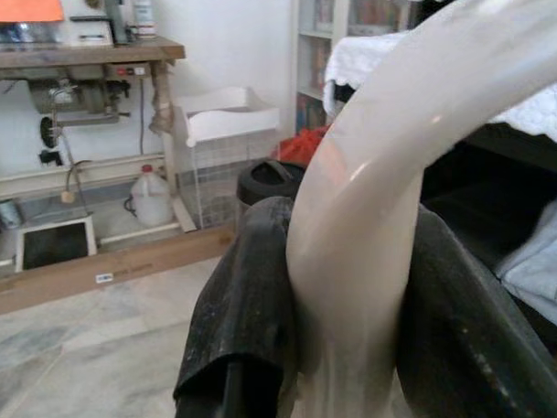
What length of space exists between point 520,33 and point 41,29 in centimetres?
143.4

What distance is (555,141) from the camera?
0.59m

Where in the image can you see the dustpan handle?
(386,165)

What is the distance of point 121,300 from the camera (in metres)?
1.19

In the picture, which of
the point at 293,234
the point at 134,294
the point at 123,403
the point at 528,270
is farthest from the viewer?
the point at 134,294

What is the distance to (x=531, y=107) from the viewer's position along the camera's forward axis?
59.9 centimetres

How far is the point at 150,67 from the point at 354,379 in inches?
52.50

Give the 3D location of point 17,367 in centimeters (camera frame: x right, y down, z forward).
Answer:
(-69.4, 42.1, 98.6)

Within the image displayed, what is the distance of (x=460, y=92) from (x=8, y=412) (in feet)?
3.85

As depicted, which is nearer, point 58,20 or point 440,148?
point 440,148

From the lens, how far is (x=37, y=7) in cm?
104.1

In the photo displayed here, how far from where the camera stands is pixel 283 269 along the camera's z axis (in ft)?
0.22

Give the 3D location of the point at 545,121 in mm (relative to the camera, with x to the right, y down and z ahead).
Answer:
(422, -139, 587)

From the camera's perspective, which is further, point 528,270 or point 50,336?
point 50,336

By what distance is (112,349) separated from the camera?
103.2cm

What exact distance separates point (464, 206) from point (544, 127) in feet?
0.79

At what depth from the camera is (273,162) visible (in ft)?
3.66

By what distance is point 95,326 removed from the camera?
1101 millimetres
